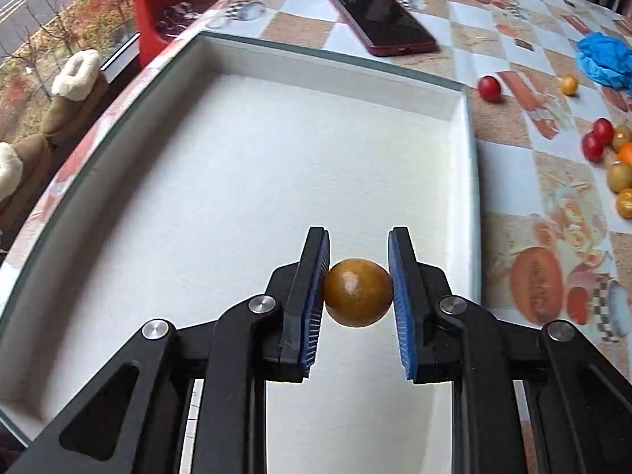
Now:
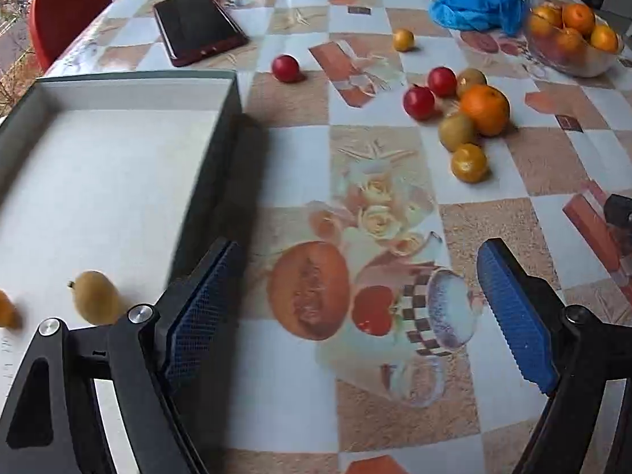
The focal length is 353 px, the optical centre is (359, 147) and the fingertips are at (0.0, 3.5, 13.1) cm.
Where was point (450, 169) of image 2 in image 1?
[614, 205]
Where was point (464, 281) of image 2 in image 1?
[625, 290]
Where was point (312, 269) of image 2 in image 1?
[539, 270]
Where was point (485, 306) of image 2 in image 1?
out of view
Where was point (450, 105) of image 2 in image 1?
[607, 152]
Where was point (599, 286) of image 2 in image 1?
out of view
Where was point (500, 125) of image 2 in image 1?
out of view
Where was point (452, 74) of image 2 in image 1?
[611, 127]
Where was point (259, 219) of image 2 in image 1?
[494, 223]
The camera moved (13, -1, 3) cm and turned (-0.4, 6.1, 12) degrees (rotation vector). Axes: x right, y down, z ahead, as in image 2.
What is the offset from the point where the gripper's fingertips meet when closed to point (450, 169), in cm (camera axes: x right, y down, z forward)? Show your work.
Same point in image 1: (614, 205)
Lens distortion: too large to triangulate
Estimated depth ≈ 22.6 cm
Right of the camera ≈ 6.0 cm
Down from the camera ≈ 1.5 cm
From the fingertips = (right, down, depth) - fingertips = (6.0, 1.5, 22.6) - (0.0, 3.5, 13.1) = (6.0, -2.0, 9.5) cm
If I closed now, would that point be between the fingertips? no
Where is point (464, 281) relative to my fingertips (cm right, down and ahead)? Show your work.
Same point in image 1: (625, 290)
Lens distortion: too large to triangulate
Estimated depth ≈ 17.3 cm
Right of the camera ≈ 5.6 cm
Down from the camera ≈ 7.2 cm
From the fingertips = (right, down, depth) - fingertips = (5.6, 7.2, 17.3) - (0.0, 3.5, 13.1) = (5.6, 3.7, 4.2) cm
If I closed now, would that point be between the fingertips? no
